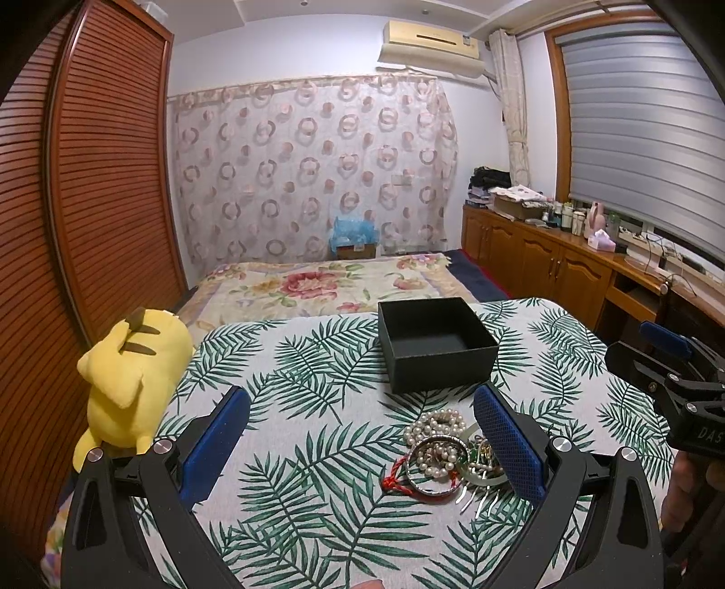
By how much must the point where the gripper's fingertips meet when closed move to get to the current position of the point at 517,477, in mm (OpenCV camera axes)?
(49, 18, -65)

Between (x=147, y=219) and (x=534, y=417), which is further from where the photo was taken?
(x=147, y=219)

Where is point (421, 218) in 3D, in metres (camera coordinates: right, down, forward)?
(0.490, -0.749, 2.196)

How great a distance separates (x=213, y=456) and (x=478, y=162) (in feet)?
8.59

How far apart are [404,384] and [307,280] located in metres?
1.09

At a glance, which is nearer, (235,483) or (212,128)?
(235,483)

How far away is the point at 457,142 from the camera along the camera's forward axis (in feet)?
6.44

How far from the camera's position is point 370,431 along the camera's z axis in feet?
0.88

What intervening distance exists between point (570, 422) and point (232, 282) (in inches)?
53.92

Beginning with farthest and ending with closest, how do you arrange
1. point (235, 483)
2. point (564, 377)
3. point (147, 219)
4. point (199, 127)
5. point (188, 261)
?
1. point (188, 261)
2. point (199, 127)
3. point (147, 219)
4. point (564, 377)
5. point (235, 483)

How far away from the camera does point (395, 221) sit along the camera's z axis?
7.226 ft

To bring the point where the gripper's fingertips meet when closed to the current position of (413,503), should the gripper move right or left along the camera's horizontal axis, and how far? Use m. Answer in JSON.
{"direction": "right", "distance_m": 0.045}

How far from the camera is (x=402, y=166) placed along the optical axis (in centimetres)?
200.4

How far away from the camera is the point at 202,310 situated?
0.97 metres

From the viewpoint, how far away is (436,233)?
2.27m

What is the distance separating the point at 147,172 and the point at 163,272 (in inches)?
18.14

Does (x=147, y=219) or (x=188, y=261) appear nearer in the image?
(x=147, y=219)

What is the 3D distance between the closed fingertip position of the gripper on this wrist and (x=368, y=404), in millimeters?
186

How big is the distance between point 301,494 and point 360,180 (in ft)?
7.13

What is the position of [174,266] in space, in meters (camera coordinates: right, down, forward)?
(-0.907, -0.204, 1.115)

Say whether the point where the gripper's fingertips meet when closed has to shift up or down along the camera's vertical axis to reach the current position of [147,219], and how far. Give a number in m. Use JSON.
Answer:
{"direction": "up", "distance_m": 0.404}

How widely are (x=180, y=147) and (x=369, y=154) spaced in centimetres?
154.0

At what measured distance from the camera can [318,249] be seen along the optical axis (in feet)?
7.28

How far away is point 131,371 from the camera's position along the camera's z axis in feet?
1.38

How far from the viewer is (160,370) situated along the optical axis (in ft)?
1.65

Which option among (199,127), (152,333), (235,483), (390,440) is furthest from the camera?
(199,127)

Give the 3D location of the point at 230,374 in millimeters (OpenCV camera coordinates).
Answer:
(-180, 90, 345)
